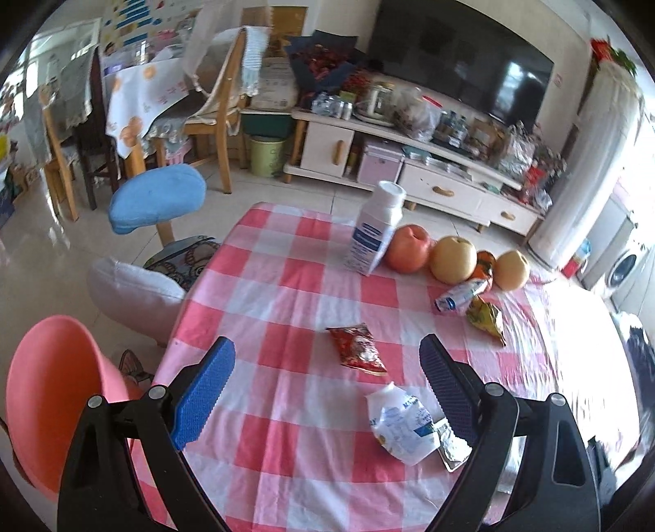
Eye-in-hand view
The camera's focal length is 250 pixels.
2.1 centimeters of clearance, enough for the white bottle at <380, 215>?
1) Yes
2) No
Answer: 2
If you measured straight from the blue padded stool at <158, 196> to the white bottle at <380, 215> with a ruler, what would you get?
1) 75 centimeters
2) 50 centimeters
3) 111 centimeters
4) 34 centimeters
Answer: 2
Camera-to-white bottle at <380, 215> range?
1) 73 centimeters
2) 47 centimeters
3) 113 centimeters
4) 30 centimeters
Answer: 4
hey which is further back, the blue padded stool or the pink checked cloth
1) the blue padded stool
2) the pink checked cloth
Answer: 1
